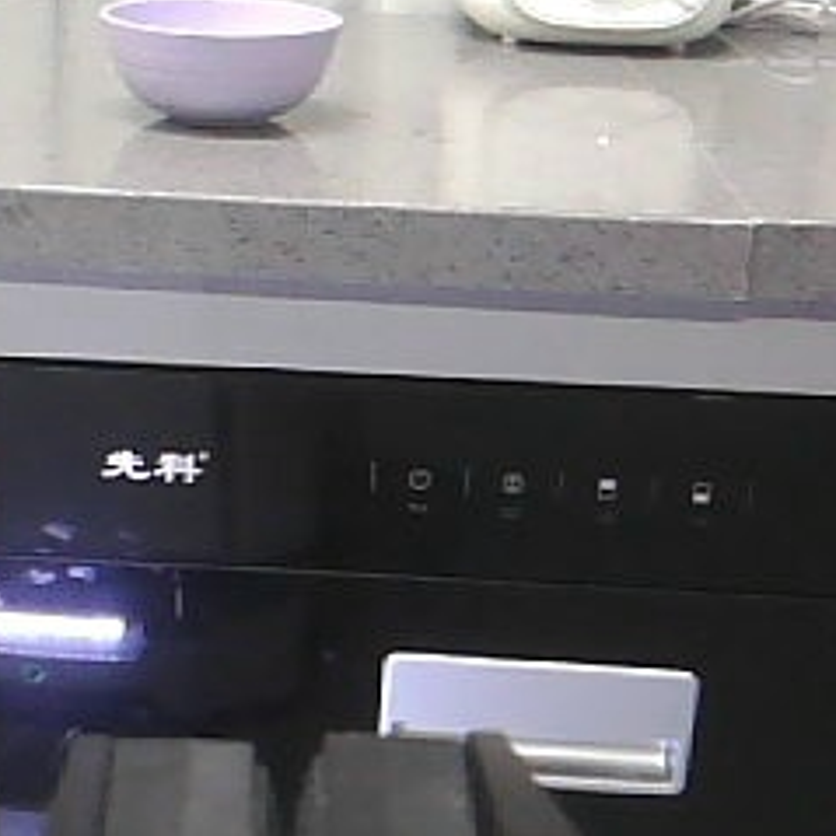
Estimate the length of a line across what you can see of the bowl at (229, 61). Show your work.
Actual size ≈ 11.3 cm
Edge pixels: (117, 61), (327, 61)
Size in pixels = 327 - 117 = 210 px
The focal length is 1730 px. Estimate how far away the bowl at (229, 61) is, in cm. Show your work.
Depth = focal length × actual size / size in pixels = 1730 × 11.3 / 210 = 93.1 cm
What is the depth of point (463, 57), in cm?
118.9
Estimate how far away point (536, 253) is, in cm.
81.0
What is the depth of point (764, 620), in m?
0.883
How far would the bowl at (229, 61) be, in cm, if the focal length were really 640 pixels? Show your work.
Depth = focal length × actual size / size in pixels = 640 × 11.3 / 210 = 34.4 cm
